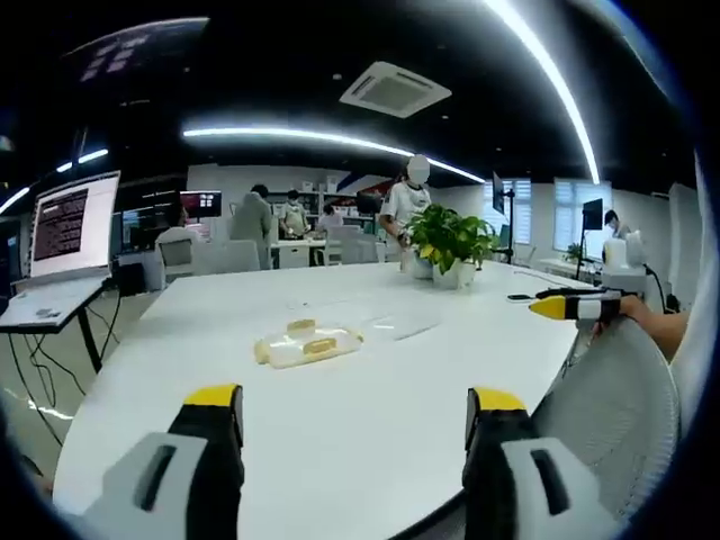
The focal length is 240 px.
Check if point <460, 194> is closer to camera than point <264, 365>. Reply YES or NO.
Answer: NO
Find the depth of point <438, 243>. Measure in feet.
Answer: 3
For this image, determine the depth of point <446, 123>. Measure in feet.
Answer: 11
